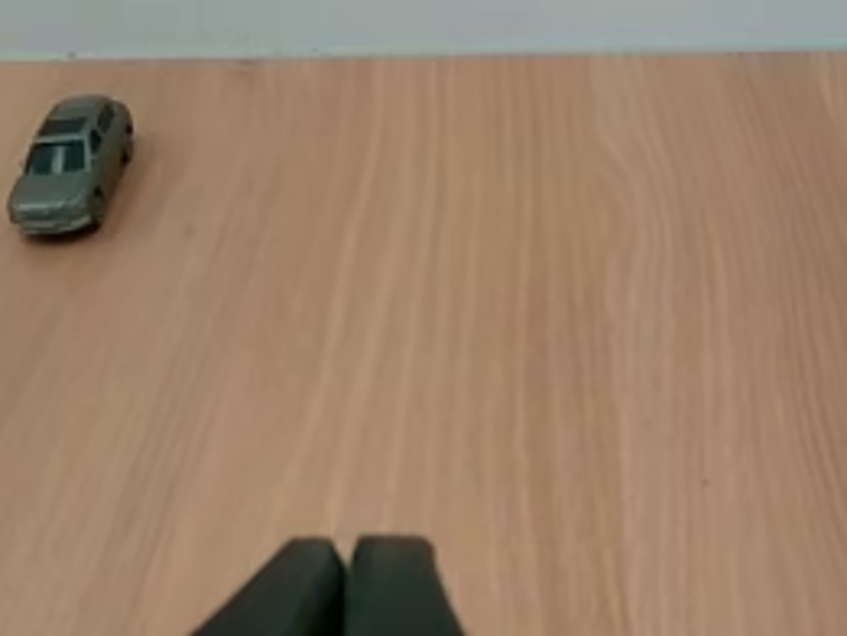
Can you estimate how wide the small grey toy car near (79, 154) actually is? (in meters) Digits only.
0.029

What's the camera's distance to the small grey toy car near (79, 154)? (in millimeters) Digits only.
395

